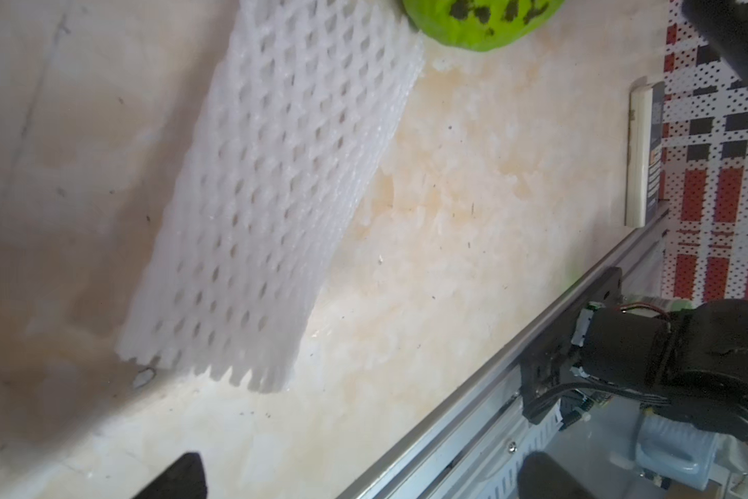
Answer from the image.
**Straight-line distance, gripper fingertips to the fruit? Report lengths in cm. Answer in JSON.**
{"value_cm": 15.6}

